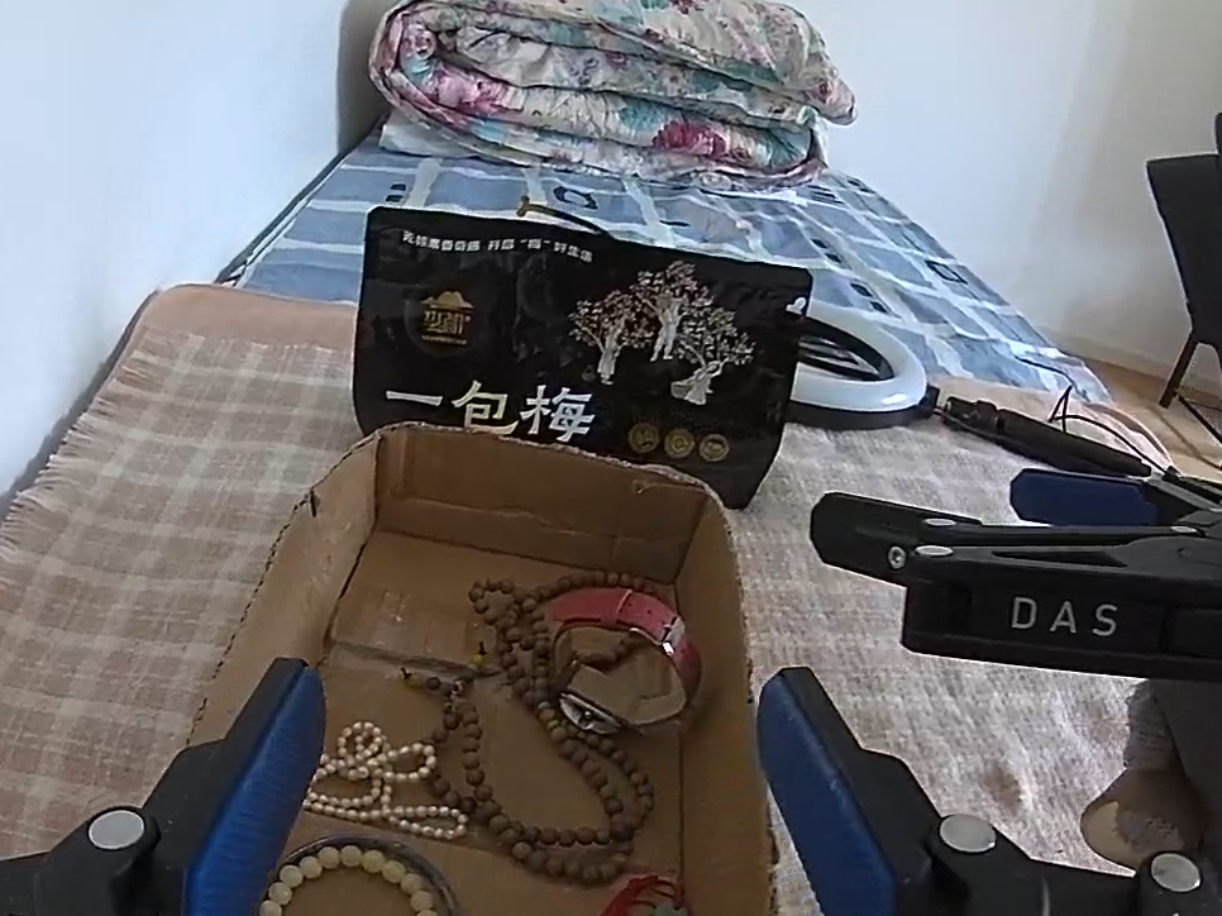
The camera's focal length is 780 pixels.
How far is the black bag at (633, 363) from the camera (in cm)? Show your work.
Real size ≈ 23.5 cm
Edge pixels: (358, 315), (790, 391)
Size in the image = √((790 − 358)² + (391 − 315)²) = 439 px
Distance = focal length × real size ÷ size in the image = 780 × 23.5 ÷ 439 = 41.8 cm
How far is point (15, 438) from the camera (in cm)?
37.9
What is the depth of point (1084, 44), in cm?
132.0
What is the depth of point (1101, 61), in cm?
133.4
